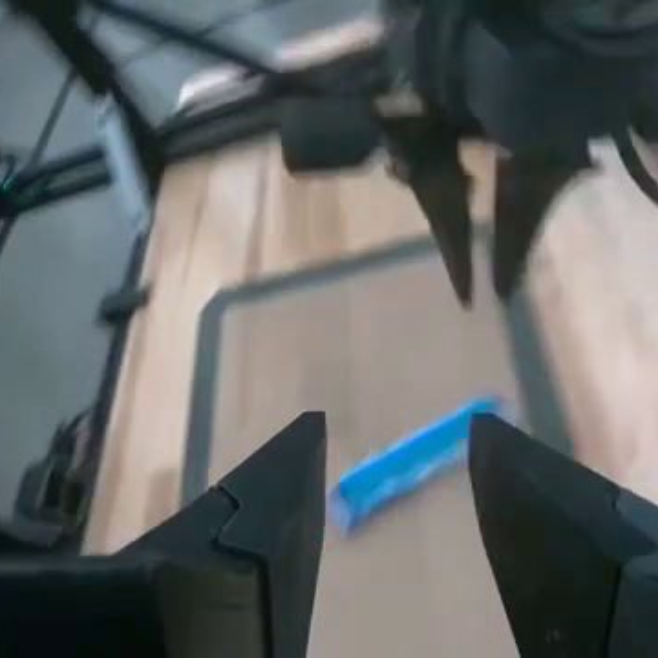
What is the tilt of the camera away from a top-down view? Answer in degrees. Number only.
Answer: 40
